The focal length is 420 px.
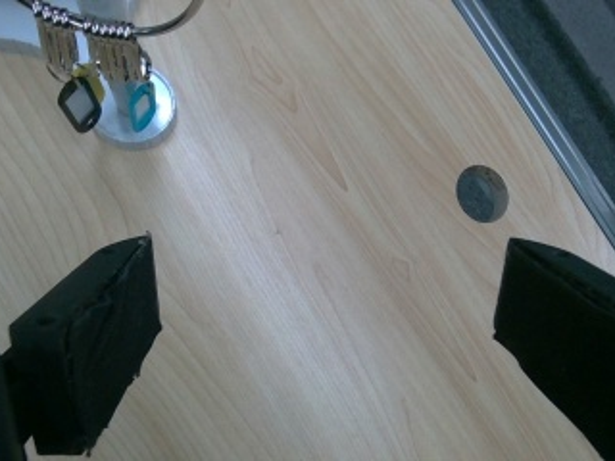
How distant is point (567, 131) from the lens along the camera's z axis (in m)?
1.166

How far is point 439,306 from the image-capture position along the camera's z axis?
1.075 feet

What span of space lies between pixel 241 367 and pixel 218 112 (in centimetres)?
18.3

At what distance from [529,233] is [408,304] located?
0.432 feet

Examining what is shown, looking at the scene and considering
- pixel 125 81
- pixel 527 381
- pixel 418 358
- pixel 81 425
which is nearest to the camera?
pixel 81 425

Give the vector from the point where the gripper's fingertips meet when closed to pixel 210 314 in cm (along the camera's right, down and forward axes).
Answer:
(-7.0, 5.0, 16.8)

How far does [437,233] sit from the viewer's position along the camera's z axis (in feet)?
1.108

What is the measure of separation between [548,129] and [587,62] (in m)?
0.267

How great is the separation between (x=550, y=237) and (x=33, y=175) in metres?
0.404

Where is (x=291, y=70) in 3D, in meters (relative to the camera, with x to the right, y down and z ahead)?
(-0.013, -0.126, 0.326)

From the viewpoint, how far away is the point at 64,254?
261mm

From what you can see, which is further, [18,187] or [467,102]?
[467,102]

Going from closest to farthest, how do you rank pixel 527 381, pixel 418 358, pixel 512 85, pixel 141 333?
pixel 141 333, pixel 418 358, pixel 527 381, pixel 512 85

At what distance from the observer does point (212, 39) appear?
31.3 cm

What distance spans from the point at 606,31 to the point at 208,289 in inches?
58.88

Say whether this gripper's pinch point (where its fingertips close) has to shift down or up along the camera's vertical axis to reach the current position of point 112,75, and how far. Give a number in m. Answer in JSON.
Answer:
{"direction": "up", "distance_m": 0.083}

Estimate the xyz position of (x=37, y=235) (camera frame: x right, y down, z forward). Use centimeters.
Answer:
(-17.2, 0.3, 25.8)

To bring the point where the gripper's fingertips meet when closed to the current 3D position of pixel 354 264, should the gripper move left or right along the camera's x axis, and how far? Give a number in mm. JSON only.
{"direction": "right", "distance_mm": 31}

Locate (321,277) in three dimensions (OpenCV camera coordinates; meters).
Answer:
(0.010, 0.034, 0.306)

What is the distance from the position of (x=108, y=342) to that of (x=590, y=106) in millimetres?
1452

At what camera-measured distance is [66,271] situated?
26.0cm

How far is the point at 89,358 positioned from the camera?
0.065m

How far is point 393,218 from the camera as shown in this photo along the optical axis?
1.080ft

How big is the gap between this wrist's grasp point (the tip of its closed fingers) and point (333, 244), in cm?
20.0

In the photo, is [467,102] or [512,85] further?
[512,85]

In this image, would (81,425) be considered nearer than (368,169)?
Yes

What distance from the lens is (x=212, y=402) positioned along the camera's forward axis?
272mm
